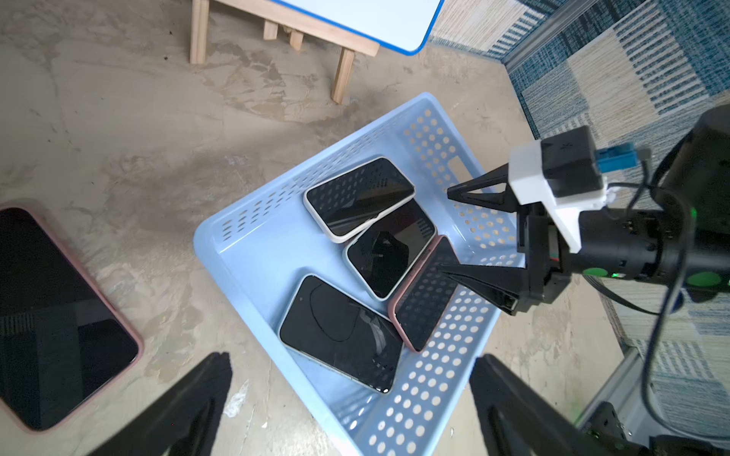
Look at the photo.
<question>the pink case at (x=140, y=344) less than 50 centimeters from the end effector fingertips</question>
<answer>Yep.</answer>
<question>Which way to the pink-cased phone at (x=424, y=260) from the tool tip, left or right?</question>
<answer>Right.</answer>
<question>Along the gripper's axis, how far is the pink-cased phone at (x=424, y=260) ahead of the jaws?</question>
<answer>About 21.7 centimeters.</answer>
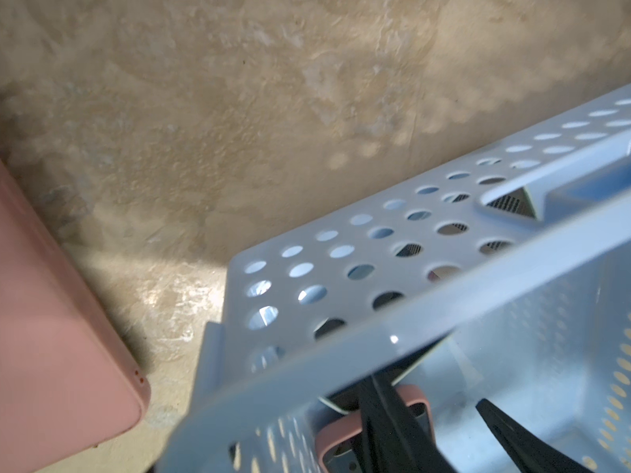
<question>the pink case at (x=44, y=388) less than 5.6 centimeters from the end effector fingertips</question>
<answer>Nope.</answer>
